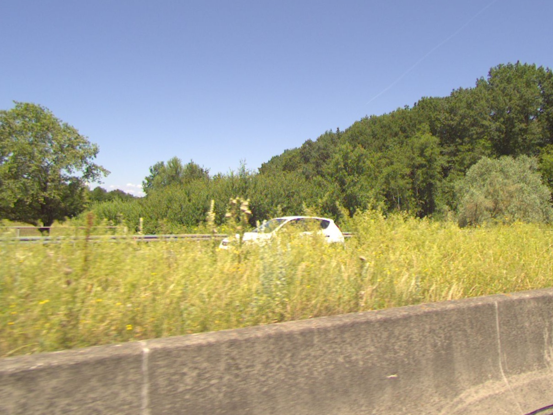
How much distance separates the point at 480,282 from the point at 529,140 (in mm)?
81072

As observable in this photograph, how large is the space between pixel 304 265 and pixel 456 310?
1.07 meters

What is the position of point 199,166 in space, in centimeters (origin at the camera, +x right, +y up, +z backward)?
(-1026, 532, -6060)

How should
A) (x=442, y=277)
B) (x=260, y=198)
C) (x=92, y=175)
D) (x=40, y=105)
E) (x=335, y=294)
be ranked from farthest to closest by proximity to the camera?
(x=92, y=175) → (x=40, y=105) → (x=260, y=198) → (x=442, y=277) → (x=335, y=294)

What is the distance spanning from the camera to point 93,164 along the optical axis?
46125mm

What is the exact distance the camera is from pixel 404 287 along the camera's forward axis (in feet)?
10.8

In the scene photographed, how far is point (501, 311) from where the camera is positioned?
333 centimetres

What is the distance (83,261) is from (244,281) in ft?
3.85

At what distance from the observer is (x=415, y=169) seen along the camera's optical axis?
233ft

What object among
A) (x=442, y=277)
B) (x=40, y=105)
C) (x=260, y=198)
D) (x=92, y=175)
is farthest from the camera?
(x=92, y=175)

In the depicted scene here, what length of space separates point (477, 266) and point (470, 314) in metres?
1.23

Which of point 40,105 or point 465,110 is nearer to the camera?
point 40,105

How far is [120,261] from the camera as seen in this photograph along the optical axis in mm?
3685

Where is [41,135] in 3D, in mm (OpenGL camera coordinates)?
(-19390, 5688, -37513)

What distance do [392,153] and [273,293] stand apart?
76.9 m

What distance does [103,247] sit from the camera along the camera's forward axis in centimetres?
353

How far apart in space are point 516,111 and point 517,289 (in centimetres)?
7991

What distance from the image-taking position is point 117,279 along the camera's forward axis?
3170 mm

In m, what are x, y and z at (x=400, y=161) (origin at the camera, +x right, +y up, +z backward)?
(19.36, 6.86, -69.63)

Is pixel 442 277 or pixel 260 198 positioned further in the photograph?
pixel 260 198

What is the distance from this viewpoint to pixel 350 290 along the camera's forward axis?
10.0ft

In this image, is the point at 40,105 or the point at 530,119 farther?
the point at 530,119

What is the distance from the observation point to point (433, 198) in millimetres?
75924
